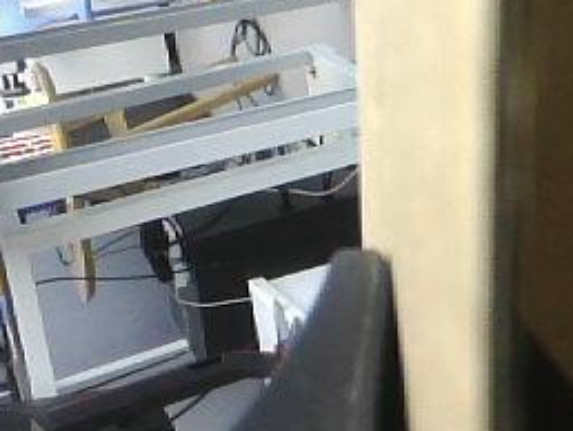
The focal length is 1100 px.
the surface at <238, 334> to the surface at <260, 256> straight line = 0.18 meters
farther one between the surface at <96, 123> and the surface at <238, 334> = The surface at <96, 123>
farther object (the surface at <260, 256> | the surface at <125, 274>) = The surface at <125, 274>
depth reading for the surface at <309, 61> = 3.38 meters
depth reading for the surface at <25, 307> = 1.98 meters
